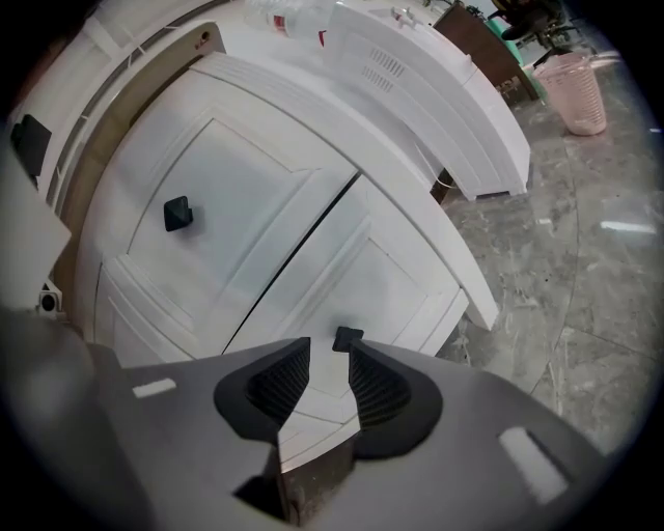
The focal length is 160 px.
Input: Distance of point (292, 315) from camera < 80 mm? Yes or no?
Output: No
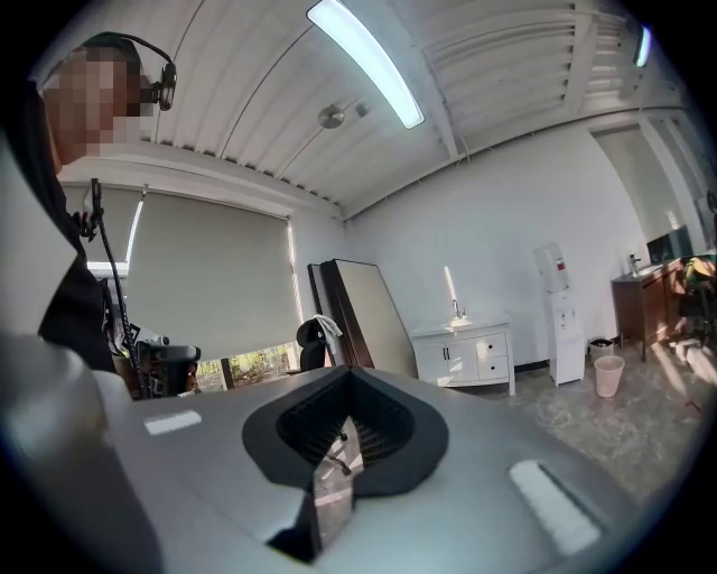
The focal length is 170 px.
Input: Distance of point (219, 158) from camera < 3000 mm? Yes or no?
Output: Yes
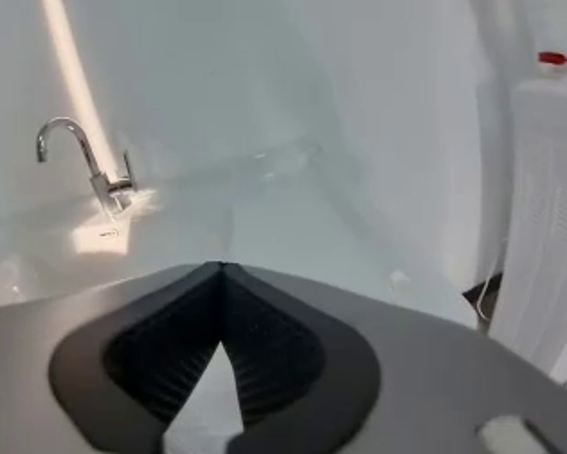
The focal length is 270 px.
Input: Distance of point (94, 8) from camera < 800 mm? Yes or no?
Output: Yes
